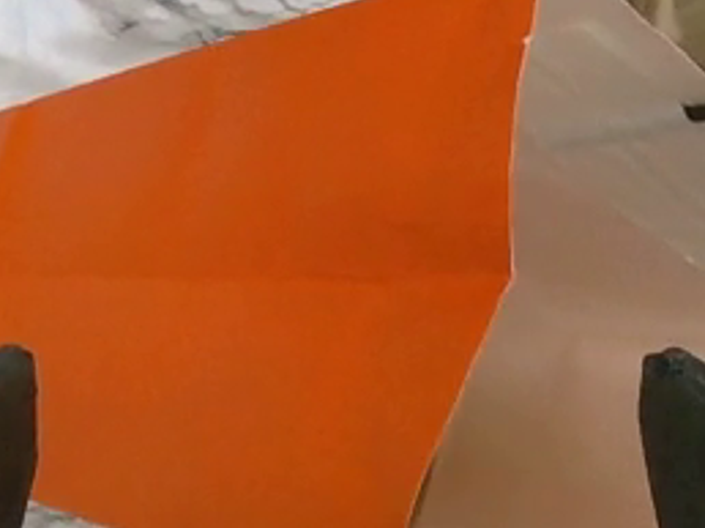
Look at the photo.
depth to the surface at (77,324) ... 26.3 centimeters
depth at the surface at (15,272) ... 30.0 centimeters
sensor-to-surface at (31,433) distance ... 14.9 centimeters
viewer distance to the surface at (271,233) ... 21.2 centimeters
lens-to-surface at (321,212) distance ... 20.1 centimeters
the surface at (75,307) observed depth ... 26.6 centimeters
